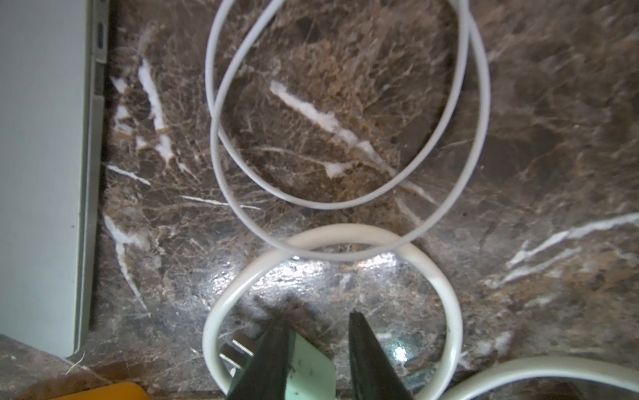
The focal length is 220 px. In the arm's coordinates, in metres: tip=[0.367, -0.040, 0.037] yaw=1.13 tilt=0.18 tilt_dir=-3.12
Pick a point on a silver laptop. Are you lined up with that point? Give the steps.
Silver laptop: pixel (54, 36)
Going straight down, the gripper lands at: (323, 284)
Gap right in the image ≈ -0.098 m
Gap up in the image ≈ 0.103 m
Image right, in the arm's axes = (cos(yaw), sin(yaw)) = (cos(1.13), sin(1.13)) = (0.427, 0.904)
Image up, in the arm's axes = (-sin(yaw), cos(yaw)) = (-0.904, 0.427)
Move = gap right × image right + gap up × image up = -0.098 × (0.427, 0.904) + 0.103 × (-0.904, 0.427) = (-0.135, -0.045) m
Goal = tip + move = (0.367, -0.040) + (-0.135, -0.045) = (0.232, -0.085) m
Distance to move = √((-0.135)² + (-0.045)²) = 0.142 m
Lined up (within 0.02 m)? 0.142 ≥ 0.02, so no
